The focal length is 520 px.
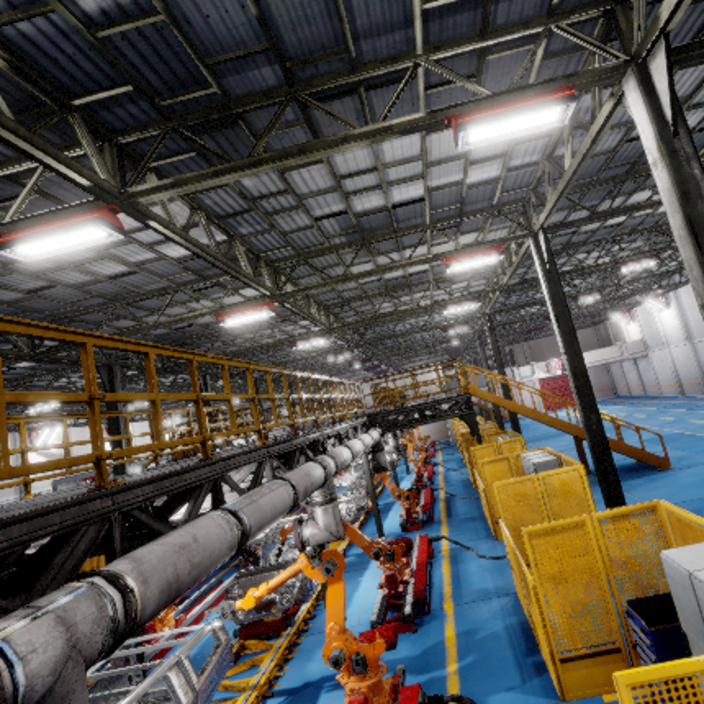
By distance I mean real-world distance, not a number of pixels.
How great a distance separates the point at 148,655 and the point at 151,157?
10.4 meters

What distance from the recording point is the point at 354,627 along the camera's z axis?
11.7 metres

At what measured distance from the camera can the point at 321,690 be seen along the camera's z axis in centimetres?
942

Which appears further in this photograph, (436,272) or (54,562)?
(436,272)

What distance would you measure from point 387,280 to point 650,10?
13828 millimetres

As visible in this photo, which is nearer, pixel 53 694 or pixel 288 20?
pixel 53 694

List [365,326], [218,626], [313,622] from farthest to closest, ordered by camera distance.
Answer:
1. [365,326]
2. [313,622]
3. [218,626]

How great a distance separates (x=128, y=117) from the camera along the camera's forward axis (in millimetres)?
7530

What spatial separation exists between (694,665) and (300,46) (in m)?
7.52

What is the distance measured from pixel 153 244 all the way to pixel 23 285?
3747 millimetres

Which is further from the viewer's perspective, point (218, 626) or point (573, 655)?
point (218, 626)

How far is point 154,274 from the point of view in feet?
47.4

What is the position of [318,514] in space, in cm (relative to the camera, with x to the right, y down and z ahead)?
(-55, 284, 967)

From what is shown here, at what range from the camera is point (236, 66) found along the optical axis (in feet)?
22.5

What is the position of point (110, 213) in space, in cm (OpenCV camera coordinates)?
(-347, -205, 769)

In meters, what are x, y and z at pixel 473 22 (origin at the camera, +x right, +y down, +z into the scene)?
(1.70, -4.58, 6.79)

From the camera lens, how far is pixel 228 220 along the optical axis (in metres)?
11.8

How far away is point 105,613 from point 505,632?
8369mm

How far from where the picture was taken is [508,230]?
56.1ft

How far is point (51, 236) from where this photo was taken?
295 inches

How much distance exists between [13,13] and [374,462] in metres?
15.6

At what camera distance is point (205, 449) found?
6.52 metres

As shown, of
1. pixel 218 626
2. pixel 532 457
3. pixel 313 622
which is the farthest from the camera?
pixel 532 457
